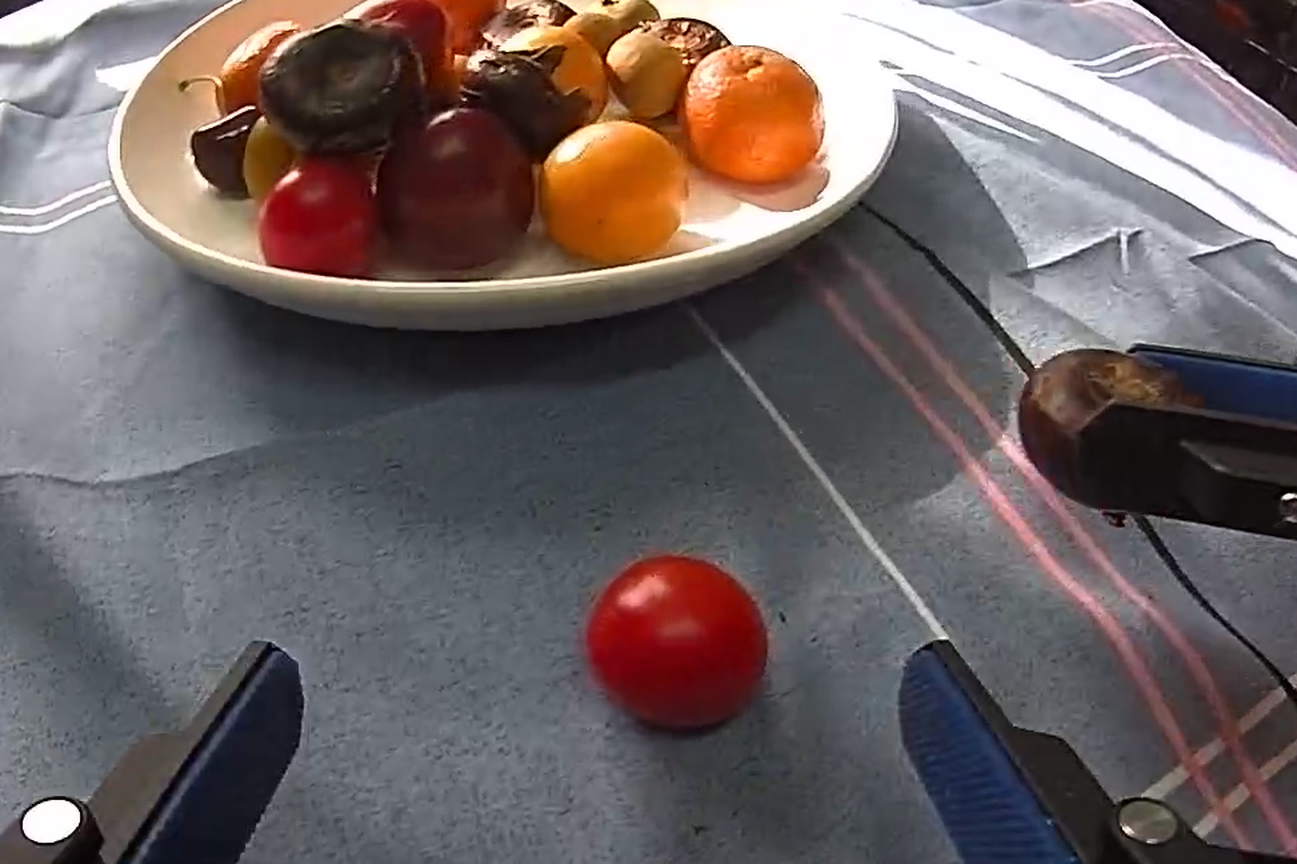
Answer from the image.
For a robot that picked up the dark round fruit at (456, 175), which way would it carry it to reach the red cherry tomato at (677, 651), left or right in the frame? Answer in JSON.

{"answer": "right"}

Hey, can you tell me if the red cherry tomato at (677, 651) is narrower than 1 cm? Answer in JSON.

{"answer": false}

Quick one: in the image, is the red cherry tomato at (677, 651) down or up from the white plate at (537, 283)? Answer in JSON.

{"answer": "down"}

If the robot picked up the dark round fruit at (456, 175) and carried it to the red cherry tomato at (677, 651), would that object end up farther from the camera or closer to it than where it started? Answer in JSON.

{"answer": "closer"}

